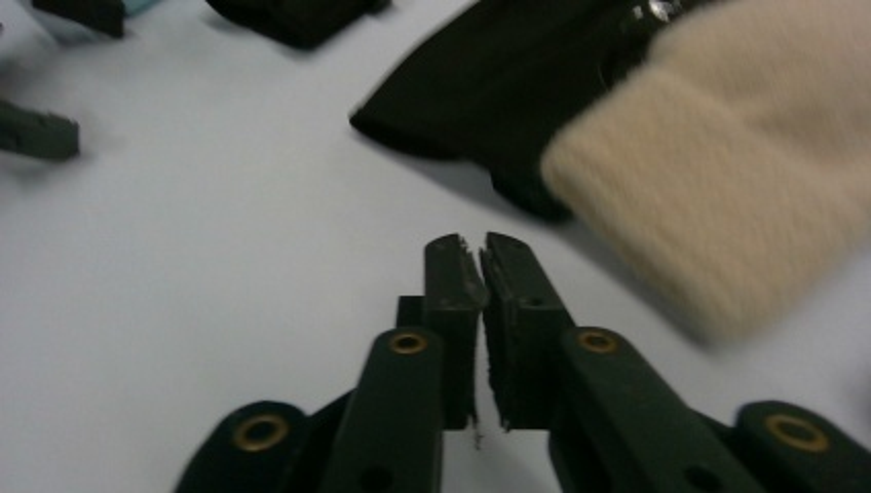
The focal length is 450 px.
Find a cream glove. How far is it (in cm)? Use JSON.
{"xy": [740, 144], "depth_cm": 12.5}
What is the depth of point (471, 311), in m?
0.08
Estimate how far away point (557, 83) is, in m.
0.17
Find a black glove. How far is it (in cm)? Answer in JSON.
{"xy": [483, 93], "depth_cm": 16.8}
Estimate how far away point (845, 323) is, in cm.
11.9
